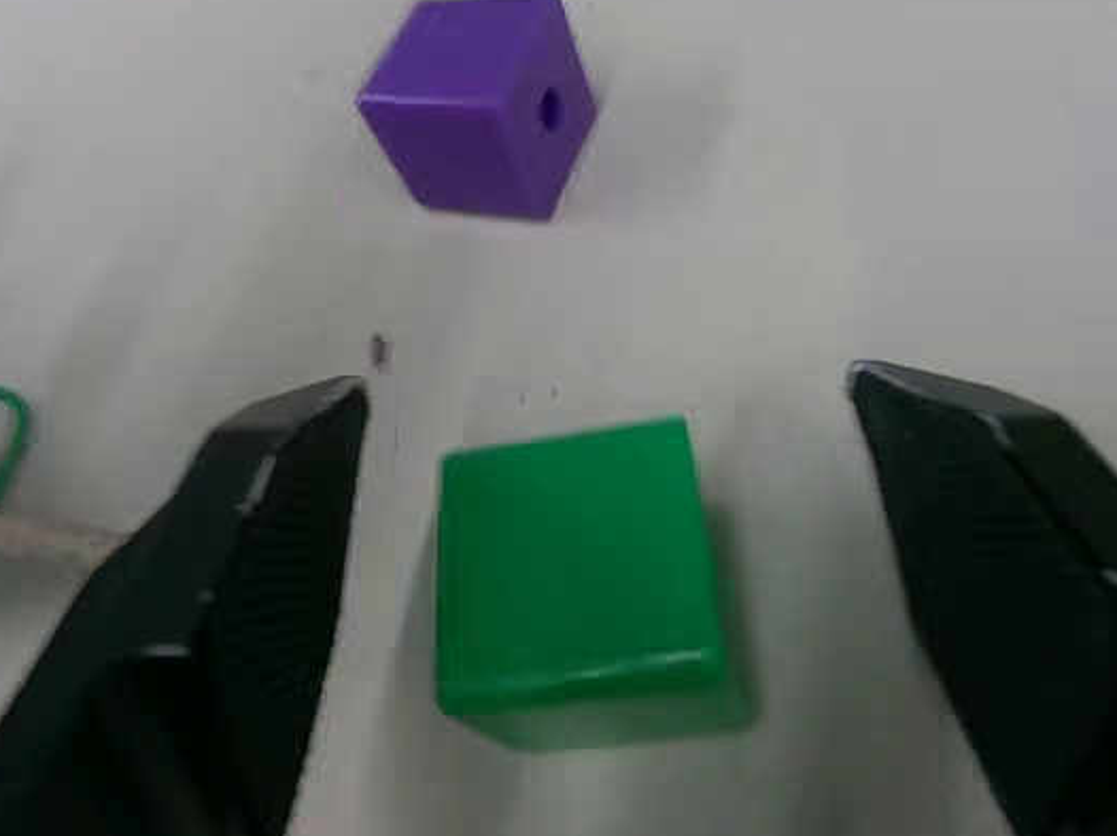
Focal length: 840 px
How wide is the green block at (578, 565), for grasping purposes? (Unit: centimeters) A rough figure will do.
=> 3
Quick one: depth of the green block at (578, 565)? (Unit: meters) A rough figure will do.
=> 0.09
